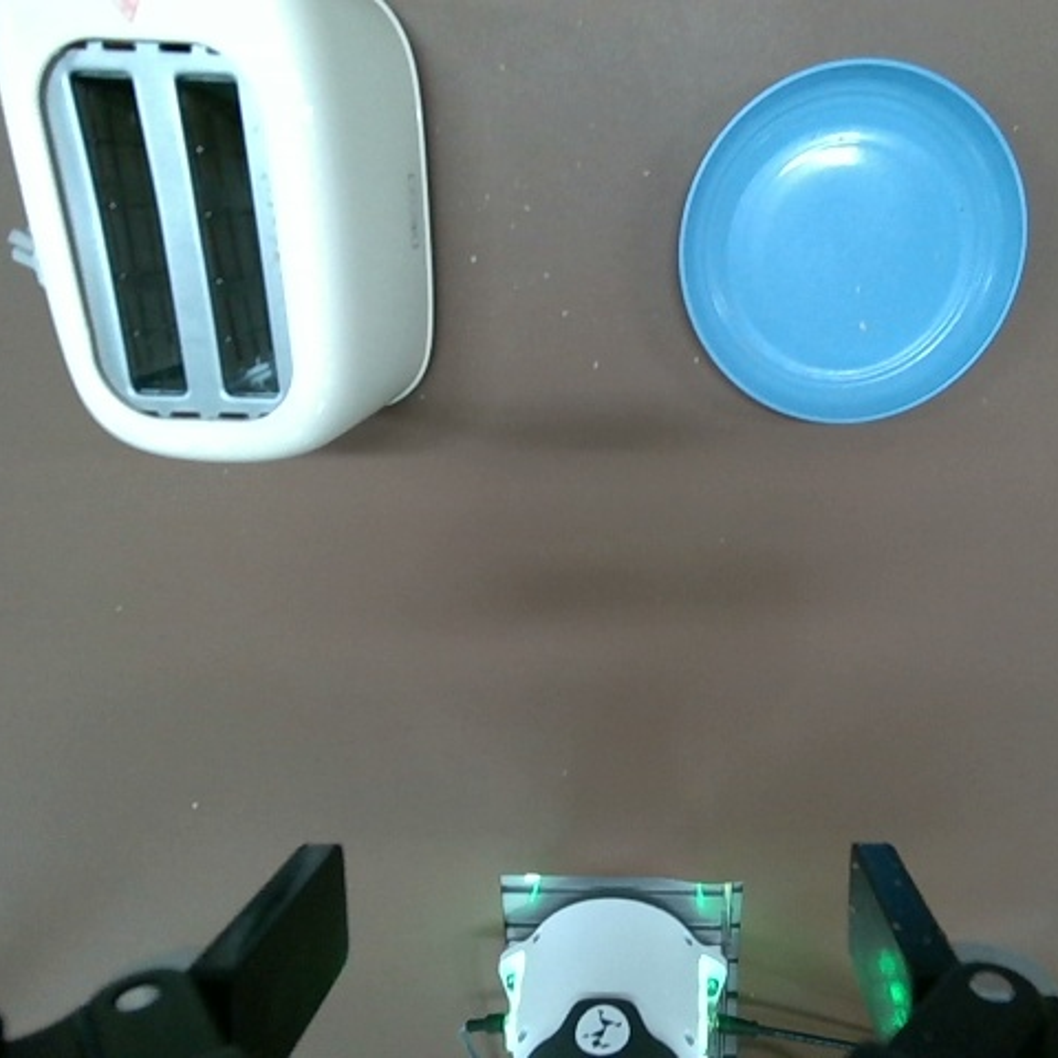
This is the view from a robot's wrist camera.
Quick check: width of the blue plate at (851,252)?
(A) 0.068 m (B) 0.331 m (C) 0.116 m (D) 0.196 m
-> D
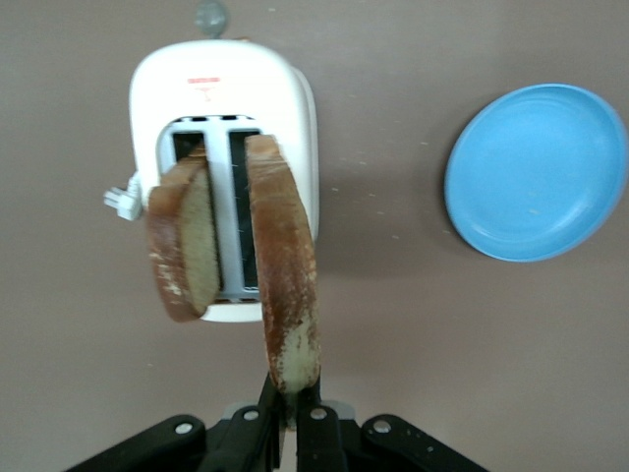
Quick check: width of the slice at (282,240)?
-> 0.018 m
